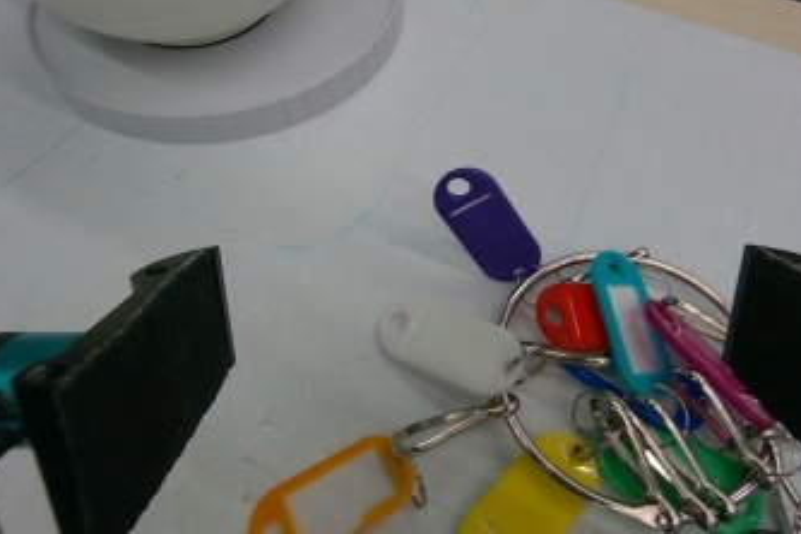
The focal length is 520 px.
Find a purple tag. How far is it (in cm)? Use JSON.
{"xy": [475, 210], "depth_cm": 16.5}
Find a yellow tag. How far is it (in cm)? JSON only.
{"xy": [527, 503], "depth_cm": 14.4}
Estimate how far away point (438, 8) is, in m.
0.260
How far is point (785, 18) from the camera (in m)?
0.295
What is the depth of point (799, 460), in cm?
15.3
